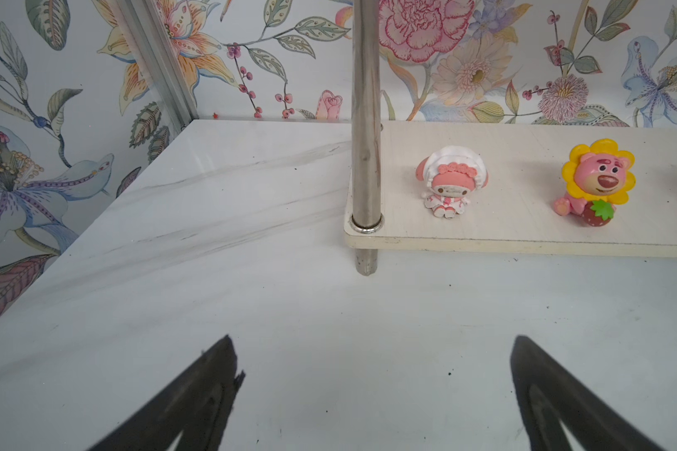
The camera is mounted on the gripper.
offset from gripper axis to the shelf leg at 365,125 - Left: 0.6 cm / up: 4.3 cm.
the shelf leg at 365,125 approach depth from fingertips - 12.2 cm.
